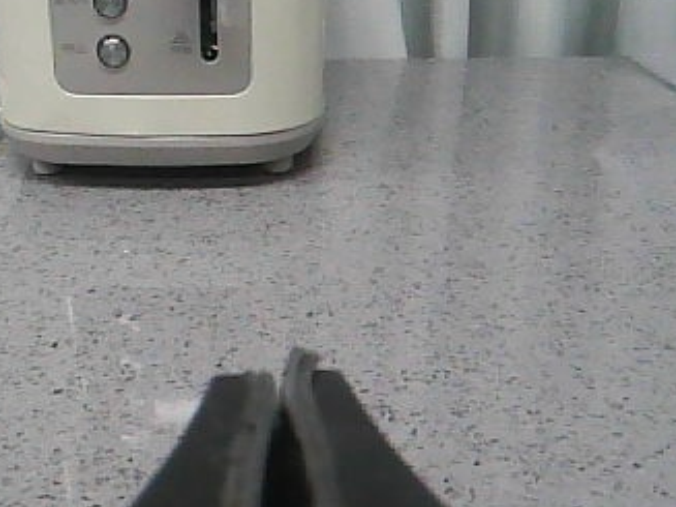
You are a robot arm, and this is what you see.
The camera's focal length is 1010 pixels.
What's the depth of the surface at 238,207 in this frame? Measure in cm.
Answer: 42.9
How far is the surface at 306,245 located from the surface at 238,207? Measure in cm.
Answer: 4.8
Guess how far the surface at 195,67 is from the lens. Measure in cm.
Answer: 42.1
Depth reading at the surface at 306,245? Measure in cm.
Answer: 39.5
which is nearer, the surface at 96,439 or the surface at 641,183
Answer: surface at 96,439
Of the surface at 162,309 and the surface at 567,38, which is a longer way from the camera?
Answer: surface at 567,38
